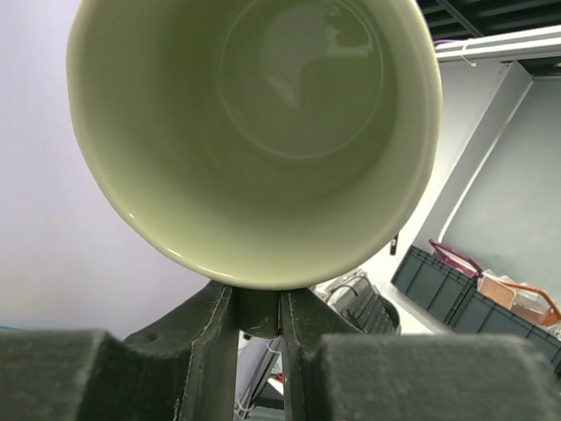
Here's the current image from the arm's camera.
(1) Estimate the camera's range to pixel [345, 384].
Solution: Estimated at 3.1cm.
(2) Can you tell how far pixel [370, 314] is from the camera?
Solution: Looks like 88.7cm.
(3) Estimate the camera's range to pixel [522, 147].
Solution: It's roughly 261.2cm from the lens.
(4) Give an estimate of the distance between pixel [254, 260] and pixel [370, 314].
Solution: I get 83.5cm.
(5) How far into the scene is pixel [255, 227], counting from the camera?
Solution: 13.2cm, roughly.
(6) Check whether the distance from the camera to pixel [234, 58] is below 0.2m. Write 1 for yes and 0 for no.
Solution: 1
